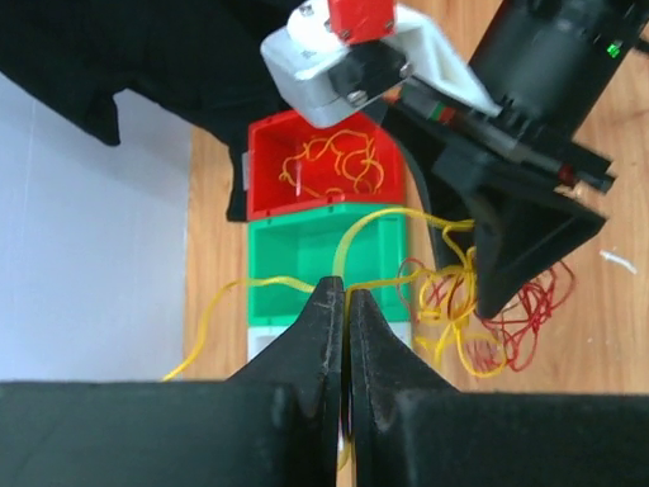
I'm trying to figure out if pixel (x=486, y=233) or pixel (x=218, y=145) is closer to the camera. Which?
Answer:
pixel (x=486, y=233)
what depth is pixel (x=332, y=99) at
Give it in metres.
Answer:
approximately 0.191 m
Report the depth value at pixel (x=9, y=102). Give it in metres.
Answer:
approximately 0.662 m
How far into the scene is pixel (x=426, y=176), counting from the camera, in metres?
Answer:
approximately 0.265 m
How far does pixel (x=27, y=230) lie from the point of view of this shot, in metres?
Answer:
approximately 0.665 m
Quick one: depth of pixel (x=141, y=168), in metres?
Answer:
approximately 0.793 m
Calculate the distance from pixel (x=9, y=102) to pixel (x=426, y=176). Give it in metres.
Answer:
approximately 0.599 m
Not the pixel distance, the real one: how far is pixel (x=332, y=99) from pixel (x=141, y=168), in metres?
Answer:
approximately 0.660 m
